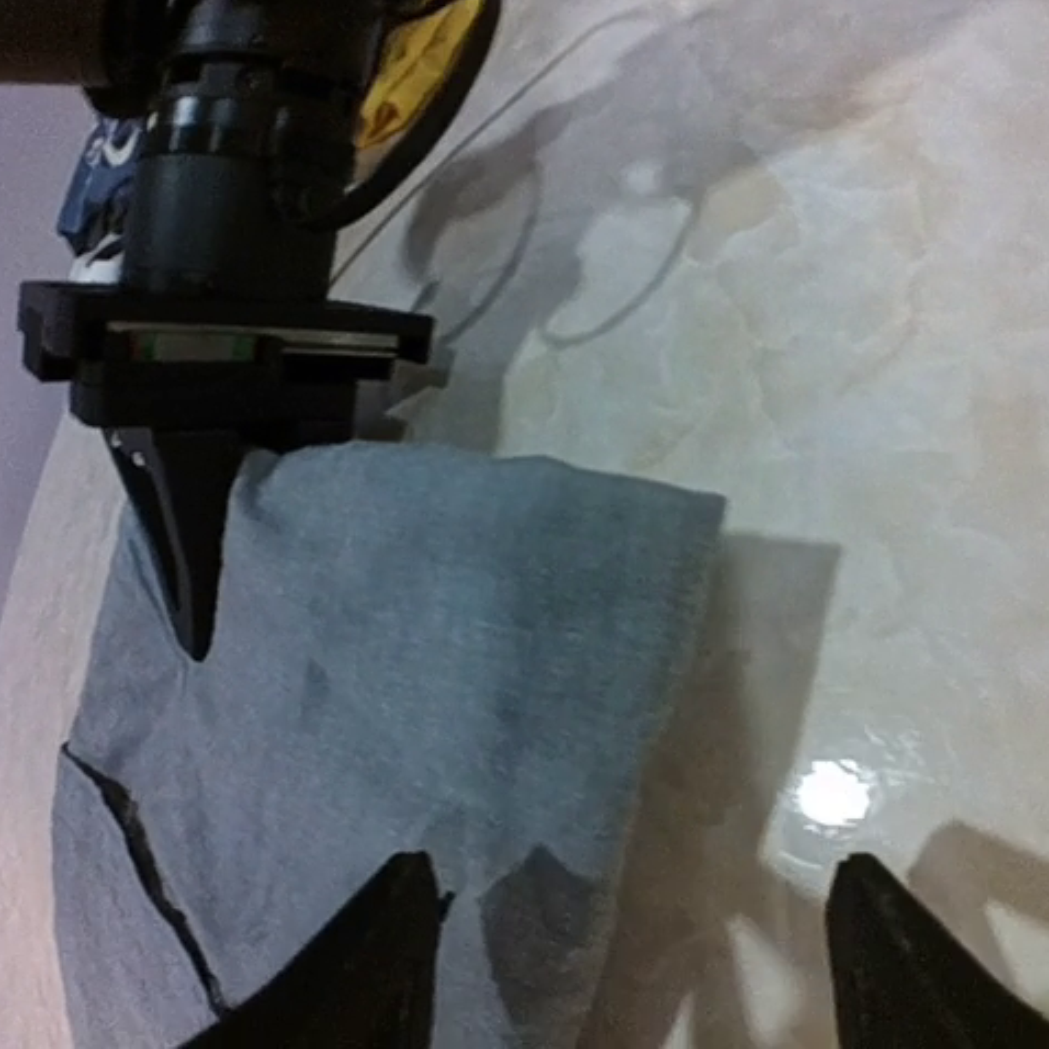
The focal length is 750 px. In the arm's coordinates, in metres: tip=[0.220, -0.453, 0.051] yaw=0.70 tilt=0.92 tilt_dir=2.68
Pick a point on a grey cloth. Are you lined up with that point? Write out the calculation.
Grey cloth: pixel (444, 670)
Where the gripper would land if it went straight down: (746, 867)
Gap right in the image ≈ -0.043 m
Gap up in the image ≈ 0.036 m
Image right, in the arm's axes = (cos(yaw), sin(yaw)) = (cos(0.70), sin(0.70)) = (0.765, 0.644)
Image up, in the arm's axes = (-sin(yaw), cos(yaw)) = (-0.644, 0.765)
Move = gap right × image right + gap up × image up = -0.043 × (0.765, 0.644) + 0.036 × (-0.644, 0.765) = (-0.056, 0.000) m
Target = tip + move = (0.220, -0.453) + (-0.056, 0.000) = (0.164, -0.453) m
Distance to move = √((-0.056)² + 0.000²) = 0.056 m
Lined up (within 0.02 m)? 0.056 ≥ 0.02, so no
